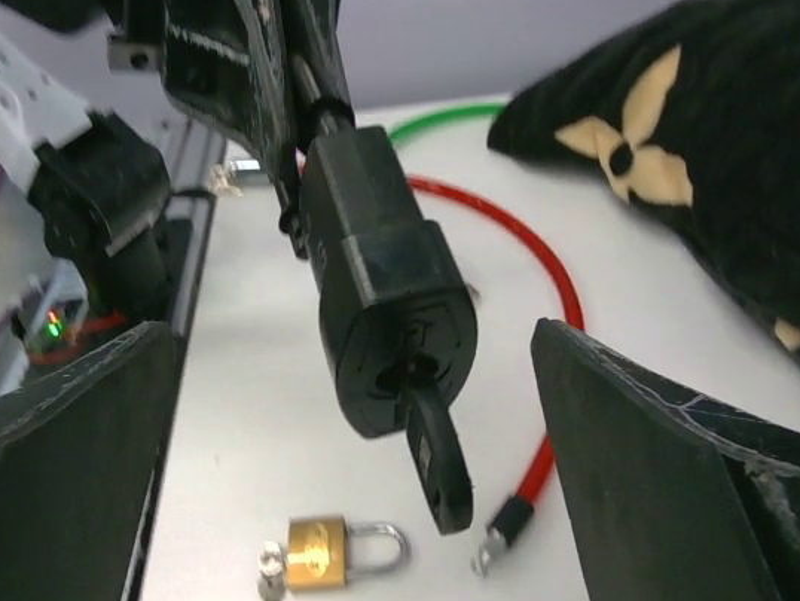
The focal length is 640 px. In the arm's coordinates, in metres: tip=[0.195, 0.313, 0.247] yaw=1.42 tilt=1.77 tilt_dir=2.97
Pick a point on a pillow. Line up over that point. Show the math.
Pillow: pixel (776, 115)
Spot straight below the gripper: (352, 331)
Error right in the picture ≈ 0.261 m
Error up in the picture ≈ 0.269 m
Picture right, in the arm's axes = (cos(yaw), sin(yaw)) = (cos(1.42), sin(1.42)) = (0.150, 0.989)
Picture up, in the arm's axes = (-sin(yaw), cos(yaw)) = (-0.989, 0.150)
Move = error right * picture right + error up * picture up = 0.261 * (0.150, 0.989) + 0.269 * (-0.989, 0.150) = (-0.227, 0.298) m
New position = tip + move = (0.195, 0.313) + (-0.227, 0.298) = (-0.032, 0.611) m
Distance to move = sqrt((-0.227)^2 + 0.298^2) = 0.375 m
Already lined up (within 0.02 m)? 0.375 >= 0.02, so no
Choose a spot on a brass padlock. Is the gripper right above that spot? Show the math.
Brass padlock: pixel (317, 566)
Spot straight below the gripper: (352, 331)
Error right in the picture ≈ -0.041 m
Error up in the picture ≈ 0.055 m, ignoring height (the point only appears below the landing spot because of the viewpoint)
Picture right, in the arm's axes = (cos(yaw), sin(yaw)) = (cos(1.42), sin(1.42)) = (0.150, 0.989)
Picture up, in the arm's axes = (-sin(yaw), cos(yaw)) = (-0.989, 0.150)
Move = error right * picture right + error up * picture up = -0.041 * (0.150, 0.989) + 0.055 * (-0.989, 0.150) = (-0.061, -0.032) m
New position = tip + move = (0.195, 0.313) + (-0.061, -0.032) = (0.134, 0.281) m
Distance to move = sqrt((-0.061)^2 + (-0.032)^2) = 0.069 m
Lined up (within 0.02 m)? 0.069 >= 0.02, so no
